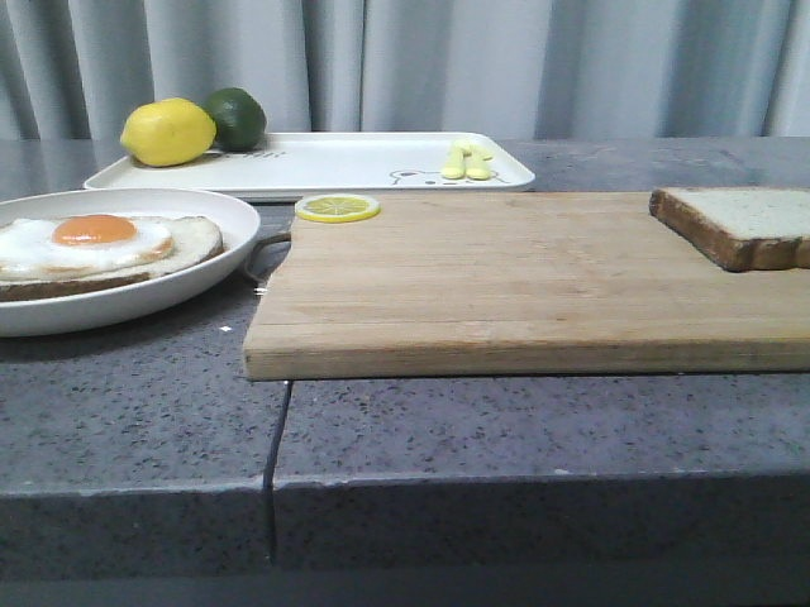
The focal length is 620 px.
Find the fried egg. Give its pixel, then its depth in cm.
(84, 240), 33.3 cm
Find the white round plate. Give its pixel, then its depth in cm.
(112, 305), 27.6 cm
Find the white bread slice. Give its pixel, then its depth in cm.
(739, 240), 32.1 cm
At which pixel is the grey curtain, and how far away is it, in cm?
(71, 70), 85.3 cm
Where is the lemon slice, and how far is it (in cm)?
(362, 208), 41.4 cm
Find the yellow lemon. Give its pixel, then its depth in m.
(163, 132), 0.589 m
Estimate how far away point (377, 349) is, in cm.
25.5
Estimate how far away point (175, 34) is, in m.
0.741
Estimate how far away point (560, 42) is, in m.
0.803
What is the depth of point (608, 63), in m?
0.833
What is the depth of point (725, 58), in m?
0.829
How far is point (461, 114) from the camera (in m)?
0.839
